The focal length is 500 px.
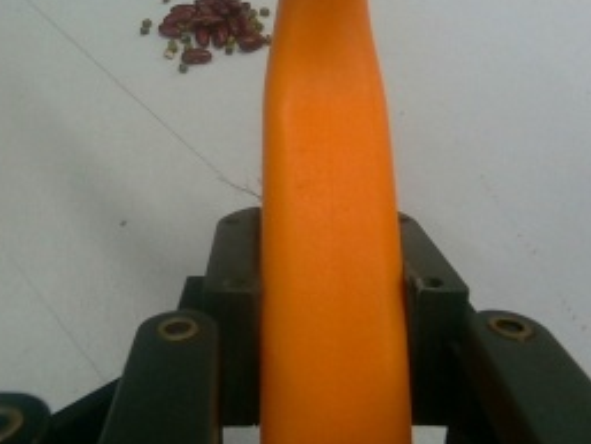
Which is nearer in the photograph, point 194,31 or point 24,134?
point 24,134

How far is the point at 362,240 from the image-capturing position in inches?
3.22

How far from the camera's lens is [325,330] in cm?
7.6

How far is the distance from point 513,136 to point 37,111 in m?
0.24

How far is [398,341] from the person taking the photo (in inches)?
3.01

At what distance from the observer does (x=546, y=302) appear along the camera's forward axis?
0.21 m

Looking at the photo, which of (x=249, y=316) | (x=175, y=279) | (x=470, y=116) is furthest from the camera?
(x=470, y=116)

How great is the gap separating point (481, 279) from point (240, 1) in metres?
0.20

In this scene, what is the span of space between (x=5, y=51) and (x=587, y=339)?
0.31 metres

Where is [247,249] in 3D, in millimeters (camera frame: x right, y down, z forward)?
(-9, 5, 90)

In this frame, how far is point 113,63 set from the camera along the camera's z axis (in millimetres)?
261

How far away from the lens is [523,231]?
226mm

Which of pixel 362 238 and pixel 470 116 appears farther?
pixel 470 116

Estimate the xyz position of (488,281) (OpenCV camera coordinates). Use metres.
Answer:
(0.080, 0.025, 0.213)

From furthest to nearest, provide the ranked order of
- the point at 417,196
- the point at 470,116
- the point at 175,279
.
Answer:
the point at 470,116
the point at 417,196
the point at 175,279

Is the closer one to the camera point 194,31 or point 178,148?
point 178,148

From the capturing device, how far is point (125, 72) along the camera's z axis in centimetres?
25.8

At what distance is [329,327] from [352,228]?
0.02 metres

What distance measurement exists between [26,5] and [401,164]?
0.23m

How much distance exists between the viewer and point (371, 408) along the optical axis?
7.3cm

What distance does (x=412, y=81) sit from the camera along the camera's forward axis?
0.27 metres

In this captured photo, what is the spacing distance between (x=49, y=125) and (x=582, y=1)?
311mm

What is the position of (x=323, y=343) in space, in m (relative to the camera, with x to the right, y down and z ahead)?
(0.004, 0.018, 0.076)
